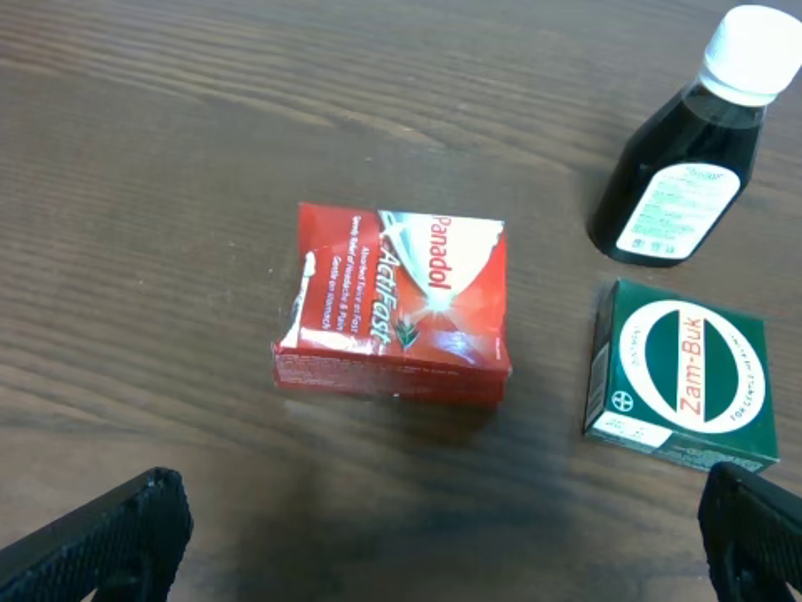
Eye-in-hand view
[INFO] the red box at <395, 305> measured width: 7.7cm
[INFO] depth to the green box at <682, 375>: 20.0cm
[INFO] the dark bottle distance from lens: 20.6cm
